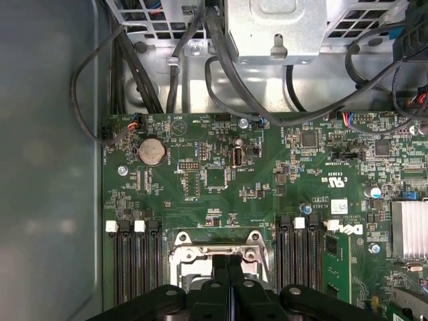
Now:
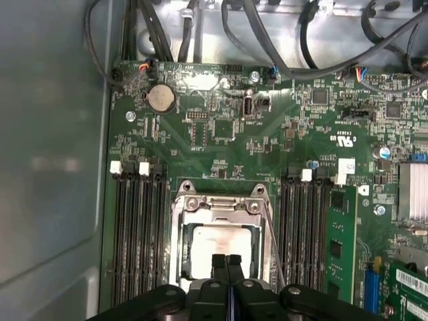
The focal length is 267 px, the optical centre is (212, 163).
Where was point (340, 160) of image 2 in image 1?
[332, 201]
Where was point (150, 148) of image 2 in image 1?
[144, 201]
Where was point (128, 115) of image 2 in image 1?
[120, 169]
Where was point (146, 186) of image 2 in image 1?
[143, 242]
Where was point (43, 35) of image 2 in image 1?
[30, 124]
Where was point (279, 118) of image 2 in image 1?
[270, 163]
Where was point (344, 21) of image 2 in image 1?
[328, 58]
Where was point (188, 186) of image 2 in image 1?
[184, 236]
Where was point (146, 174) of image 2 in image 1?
[142, 231]
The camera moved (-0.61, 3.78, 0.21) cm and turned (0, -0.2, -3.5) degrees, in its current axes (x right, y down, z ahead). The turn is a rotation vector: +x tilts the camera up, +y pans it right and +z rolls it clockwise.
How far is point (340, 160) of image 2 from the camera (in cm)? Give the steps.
In image 1: (332, 201)
Lens distortion: small
Corrected for the turn = (332, 201) rotated by (0, 0.2, 3.5) degrees = (331, 208)
Shift in y = 208 − 160 = 48 px
Pixels from centre = 208 − 163 = 45 px
Depth = (focal length × move down − pixels from centre × move ahead) ÷ shift = (267 × 3.78 − 45 × 0.21) ÷ 48 = (1009.26 − 9.45) ÷ 48 = 999.81 ÷ 48 = 20.8 cm
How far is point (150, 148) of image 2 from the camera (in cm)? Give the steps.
In image 1: (144, 201)
Lens distortion: small
Corrected for the turn = (144, 201) rotated by (0, 0.2, 3.5) degrees = (143, 197)
Shift in y = 197 − 148 = 49 px
Pixels from centre = 197 − 163 = 34 px
Depth = (focal length × move down − pixels from centre × move ahead) ÷ shift = (267 × 3.78 − 34 × 0.21) ÷ 49 = (1009.26 − 7.14) ÷ 49 = 1002.12 ÷ 49 = 20.5 cm
